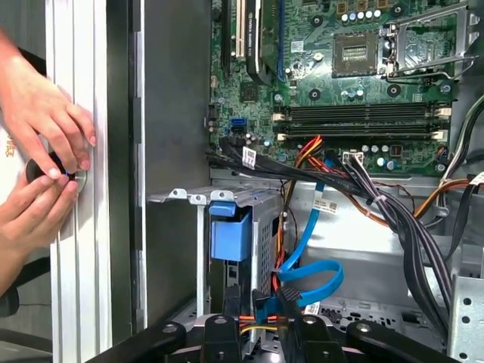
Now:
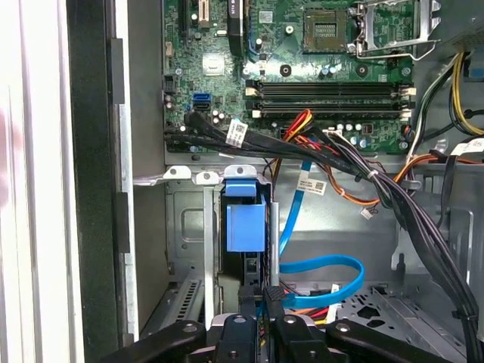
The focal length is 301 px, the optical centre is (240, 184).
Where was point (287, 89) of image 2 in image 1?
[315, 112]
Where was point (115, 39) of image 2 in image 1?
[136, 98]
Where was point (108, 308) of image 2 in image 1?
[126, 288]
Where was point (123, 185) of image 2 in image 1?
[139, 201]
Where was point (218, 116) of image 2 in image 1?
[250, 138]
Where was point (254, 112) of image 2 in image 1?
[279, 135]
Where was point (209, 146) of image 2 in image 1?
[231, 167]
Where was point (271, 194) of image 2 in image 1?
[252, 214]
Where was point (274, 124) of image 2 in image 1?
[299, 145]
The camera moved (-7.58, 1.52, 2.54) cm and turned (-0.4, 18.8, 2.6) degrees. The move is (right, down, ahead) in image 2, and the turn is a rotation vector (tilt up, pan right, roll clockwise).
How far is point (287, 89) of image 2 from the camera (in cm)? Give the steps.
Match in image 1: (315, 112)
Lens distortion: small
Corrected for the turn = (315, 112) rotated by (0.4, -18.8, -2.6) degrees = (211, 111)
Shift in x = 211 - 287 = -76 px
Pixels from centre = 211 - 240 = -29 px
Depth = (focal length × move right - pixels from centre × move ahead) / shift = (301 × (-7.58) - (-29) × 2.54) / (-76) = (-2281.58 - (-73.66)) / (-76) = -2207.92 / (-76) = 29.1 cm
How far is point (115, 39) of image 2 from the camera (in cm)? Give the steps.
Match in image 1: (136, 98)
Lens distortion: small
Corrected for the turn = (136, 98) rotated by (0.4, -18.8, -2.6) degrees = (1, 87)
Shift in x = 1 - 115 = -114 px
Pixels from centre = 1 - 240 = -239 px
Depth = (focal length × move right - pixels from centre × move ahead) / shift = (301 × (-7.58) - (-239) × 2.54) / (-114) = (-2281.58 - (-607.06)) / (-114) = -1674.52 / (-114) = 14.7 cm
